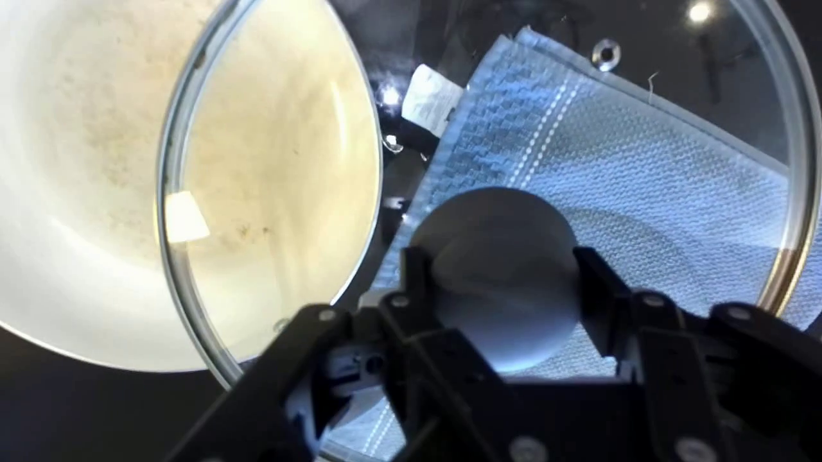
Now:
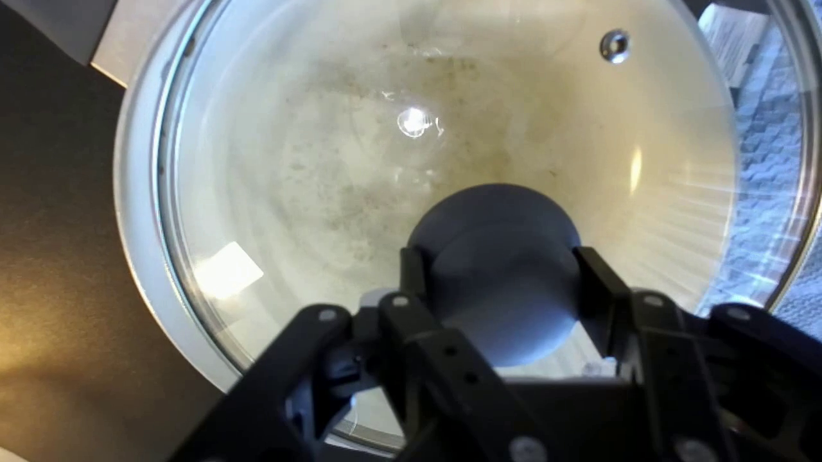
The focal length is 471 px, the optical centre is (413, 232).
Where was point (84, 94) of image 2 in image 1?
out of view
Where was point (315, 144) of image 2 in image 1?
[85, 68]
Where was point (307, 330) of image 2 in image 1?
on the gripper
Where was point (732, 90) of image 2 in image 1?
[435, 138]
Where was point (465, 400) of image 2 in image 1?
on the gripper
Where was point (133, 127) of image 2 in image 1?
out of view
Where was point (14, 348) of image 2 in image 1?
out of view
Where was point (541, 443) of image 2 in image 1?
on the gripper
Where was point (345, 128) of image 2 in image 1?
[117, 63]
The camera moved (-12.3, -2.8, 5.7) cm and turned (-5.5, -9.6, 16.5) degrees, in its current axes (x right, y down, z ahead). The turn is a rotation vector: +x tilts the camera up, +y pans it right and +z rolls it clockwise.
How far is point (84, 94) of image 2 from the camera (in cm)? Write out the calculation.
Same point in image 1: out of view, so can't triangulate
Depth by eye ≈ 24.5 cm
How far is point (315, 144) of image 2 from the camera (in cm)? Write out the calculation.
Same point in image 1: (85, 68)
Lens distortion: small
With the camera's turn undone = (85, 68) rotated by (5.5, 9.6, -16.5) degrees = (148, 119)
Parallax in x = 148 − 315 = -167 px
Pixels from centre = 148 − 413 = -265 px
Depth = (focal length × move right − pixels from centre × move ahead) ÷ parallax = (471 × (-12.3) − (-265) × 5.7) ÷ (-167) = (-5793.3 − (-1510.5)) ÷ (-167) = -4282.8 ÷ (-167) = 25.6 cm
